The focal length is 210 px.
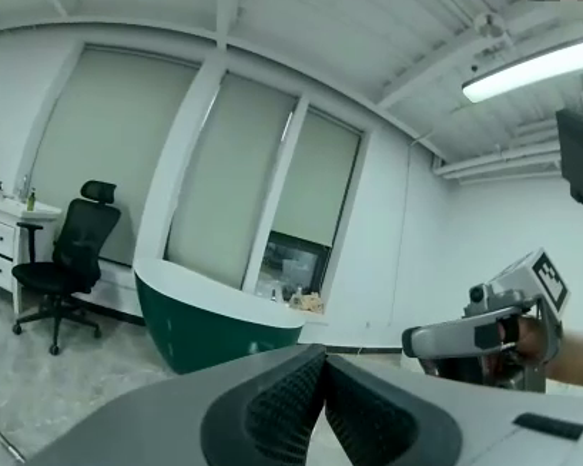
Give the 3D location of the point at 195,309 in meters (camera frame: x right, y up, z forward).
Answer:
(-0.562, -0.436, 1.167)

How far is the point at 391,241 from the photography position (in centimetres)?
234.3

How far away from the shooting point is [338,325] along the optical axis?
7.222 feet

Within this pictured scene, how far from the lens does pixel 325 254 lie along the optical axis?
2.385 m

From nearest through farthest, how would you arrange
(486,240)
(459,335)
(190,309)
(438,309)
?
(459,335) < (190,309) < (486,240) < (438,309)

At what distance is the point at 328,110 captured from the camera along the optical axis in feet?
7.320

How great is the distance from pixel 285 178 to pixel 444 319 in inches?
98.36

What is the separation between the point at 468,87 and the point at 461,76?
402 mm

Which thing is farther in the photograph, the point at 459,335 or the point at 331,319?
the point at 331,319

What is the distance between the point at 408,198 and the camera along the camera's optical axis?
2.398 metres

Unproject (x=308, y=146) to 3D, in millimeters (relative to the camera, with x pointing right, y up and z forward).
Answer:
(171, 942, 2257)

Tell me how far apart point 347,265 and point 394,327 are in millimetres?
1098

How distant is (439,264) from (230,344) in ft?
8.696

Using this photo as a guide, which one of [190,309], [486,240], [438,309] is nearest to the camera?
[190,309]

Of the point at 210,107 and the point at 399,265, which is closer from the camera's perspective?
the point at 210,107

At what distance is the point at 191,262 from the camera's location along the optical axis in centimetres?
199.4

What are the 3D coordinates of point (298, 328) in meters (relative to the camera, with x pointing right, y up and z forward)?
(0.041, -0.684, 1.451)

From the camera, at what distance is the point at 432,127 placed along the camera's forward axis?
7.042 ft

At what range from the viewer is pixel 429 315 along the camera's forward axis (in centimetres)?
230.3

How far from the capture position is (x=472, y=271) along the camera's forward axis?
1974mm

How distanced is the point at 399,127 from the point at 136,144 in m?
2.764

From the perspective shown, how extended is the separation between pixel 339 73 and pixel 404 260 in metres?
2.215
